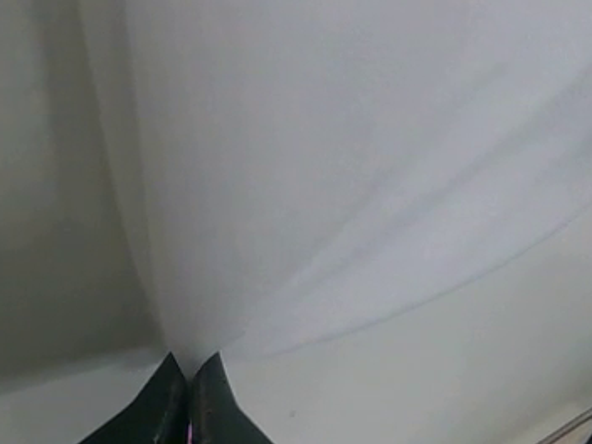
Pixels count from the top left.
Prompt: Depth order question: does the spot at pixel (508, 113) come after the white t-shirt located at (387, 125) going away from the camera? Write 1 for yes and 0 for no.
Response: 1

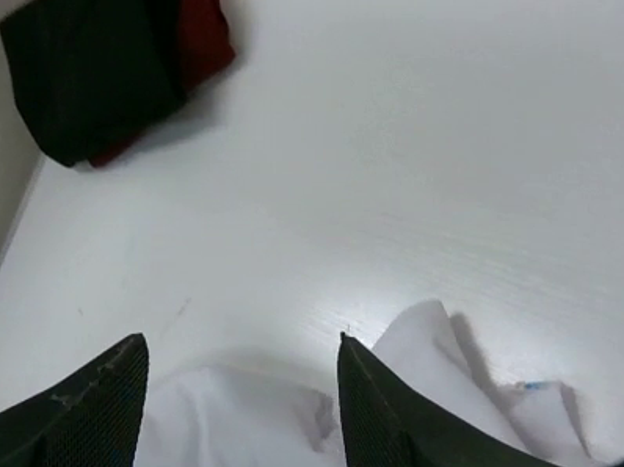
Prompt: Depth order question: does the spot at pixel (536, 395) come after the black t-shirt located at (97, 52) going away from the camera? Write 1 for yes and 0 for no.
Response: 0

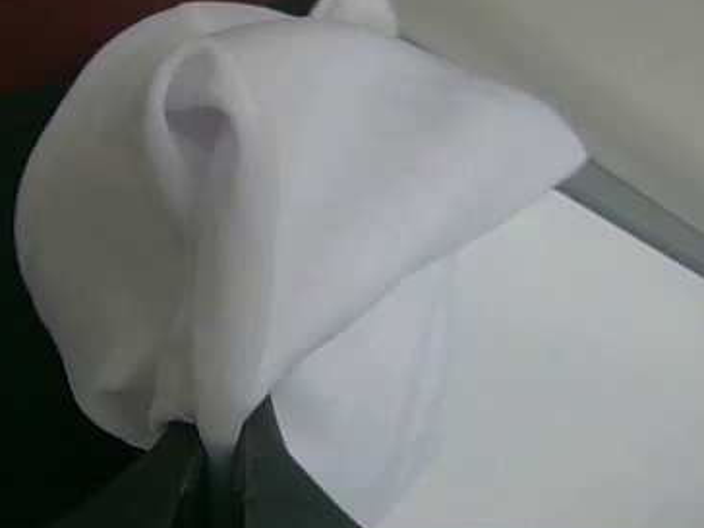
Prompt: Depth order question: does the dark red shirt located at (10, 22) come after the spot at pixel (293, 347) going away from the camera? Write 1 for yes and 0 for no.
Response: 1

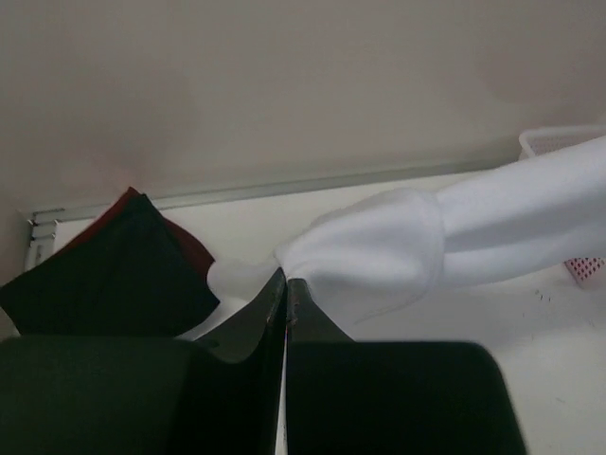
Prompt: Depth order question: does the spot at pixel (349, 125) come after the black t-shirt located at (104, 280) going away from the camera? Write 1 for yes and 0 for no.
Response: 1

